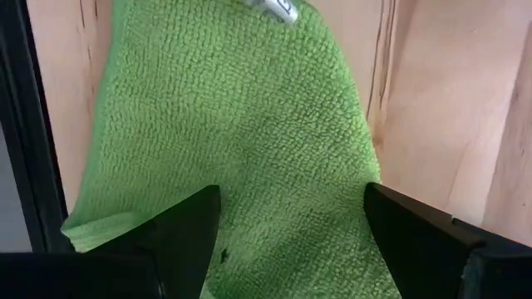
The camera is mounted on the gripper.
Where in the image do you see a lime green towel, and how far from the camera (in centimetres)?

(242, 124), 10.2 centimetres

